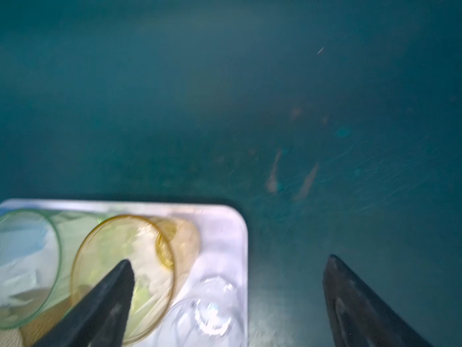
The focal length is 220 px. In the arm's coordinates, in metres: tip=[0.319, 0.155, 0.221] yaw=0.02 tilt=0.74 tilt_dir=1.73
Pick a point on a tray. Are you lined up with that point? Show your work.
Tray: at (220, 224)
Spot straight below the gripper: (240, 227)
Error right in the picture ≈ -0.026 m
Error up in the picture ≈ 0.004 m
Picture right, in the arm's axes = (cos(yaw), sin(yaw)) = (cos(0.02), sin(0.02)) = (1.000, 0.020)
Picture up, in the arm's axes = (-sin(yaw), cos(yaw)) = (-0.020, 1.000)
Move = error right * picture right + error up * picture up = -0.026 * (1.000, 0.020) + 0.004 * (-0.020, 1.000) = (-0.026, 0.003) m
New position = tip + move = (0.319, 0.155) + (-0.026, 0.003) = (0.293, 0.158) m
Length of the move = sqrt((-0.026)^2 + 0.003^2) = 0.026 m
Lined up (within 0.02 m)? 0.026 >= 0.02, so no
